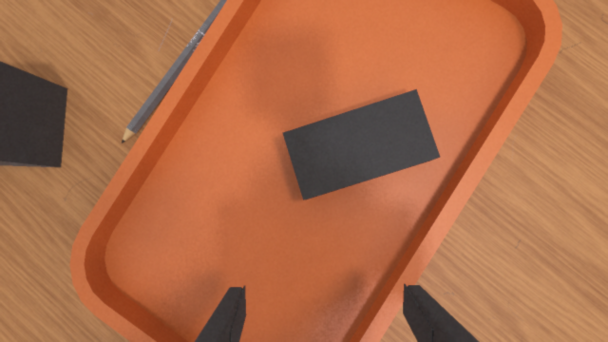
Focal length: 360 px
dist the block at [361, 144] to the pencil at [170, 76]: 11.6 centimetres
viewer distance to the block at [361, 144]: 18.0 centimetres
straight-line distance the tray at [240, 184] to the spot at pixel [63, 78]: 12.9 centimetres
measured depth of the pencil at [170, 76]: 20.8 centimetres
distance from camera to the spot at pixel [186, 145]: 20.8 centimetres
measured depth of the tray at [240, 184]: 20.4 centimetres
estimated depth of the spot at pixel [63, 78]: 22.1 centimetres
